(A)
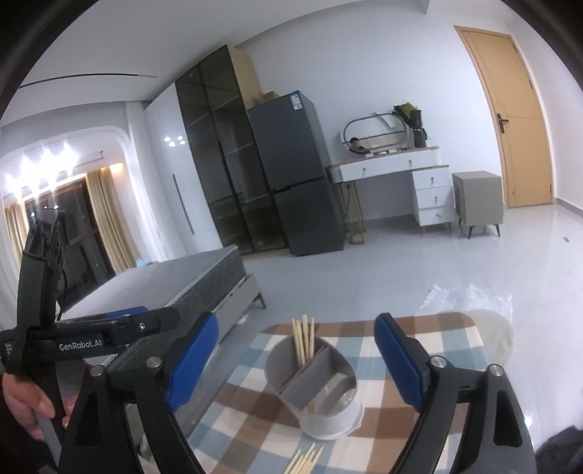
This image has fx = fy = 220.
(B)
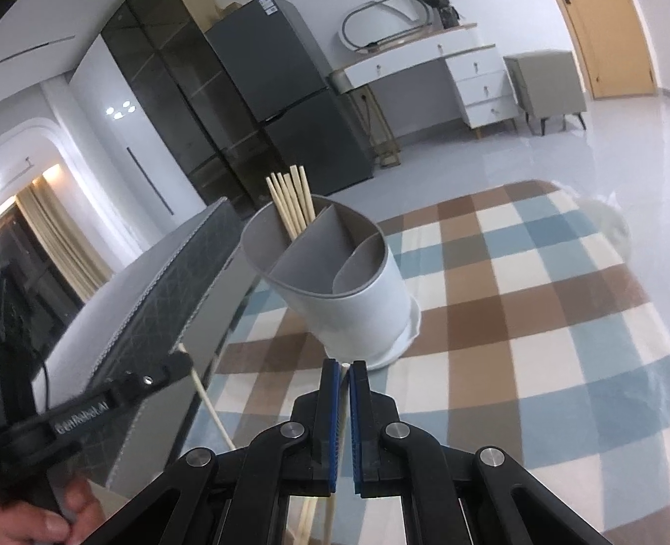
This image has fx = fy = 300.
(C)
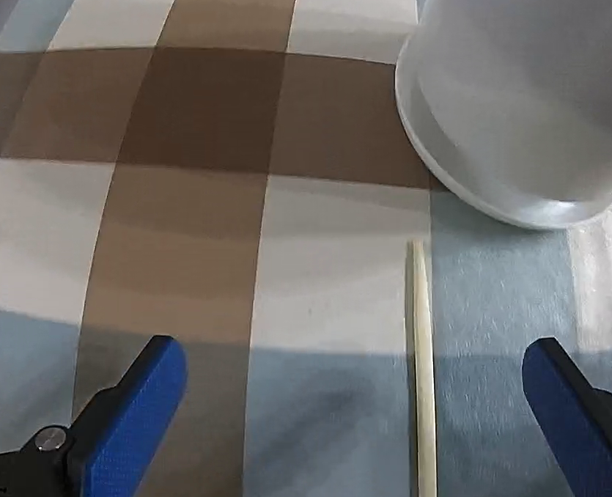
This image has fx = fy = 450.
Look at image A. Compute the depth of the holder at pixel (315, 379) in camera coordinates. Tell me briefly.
Close to 11.8 inches.
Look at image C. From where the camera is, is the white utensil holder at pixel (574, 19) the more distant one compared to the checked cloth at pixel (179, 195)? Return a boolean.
false
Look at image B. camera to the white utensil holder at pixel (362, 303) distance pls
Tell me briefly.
I'd say 9.9 inches.
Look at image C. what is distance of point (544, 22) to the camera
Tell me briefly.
Approximately 3.2 inches.
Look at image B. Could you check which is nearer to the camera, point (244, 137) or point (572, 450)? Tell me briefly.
Point (572, 450) is in front.
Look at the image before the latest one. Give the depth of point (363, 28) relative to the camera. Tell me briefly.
It's 63.4 inches away.
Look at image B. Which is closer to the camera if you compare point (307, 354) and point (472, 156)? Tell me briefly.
That's point (307, 354).
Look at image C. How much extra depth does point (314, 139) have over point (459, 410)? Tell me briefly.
Around 1.3 inches, I think.
